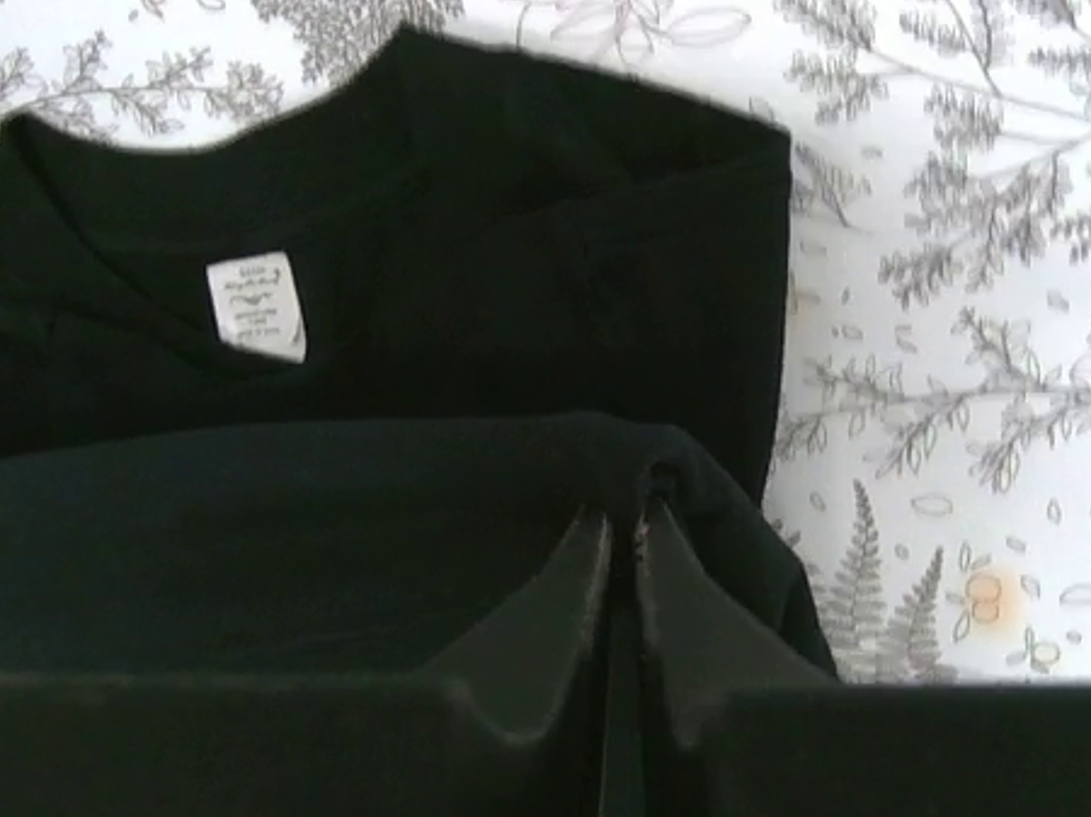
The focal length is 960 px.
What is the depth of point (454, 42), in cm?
24.2
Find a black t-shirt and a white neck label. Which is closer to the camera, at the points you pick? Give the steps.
Black t-shirt: at (517, 236), depth ≈ 24.0 cm
White neck label: at (258, 311), depth ≈ 27.2 cm
Depths: 24.0 < 27.2
Answer: black t-shirt
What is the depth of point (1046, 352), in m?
0.236
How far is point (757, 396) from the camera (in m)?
0.235
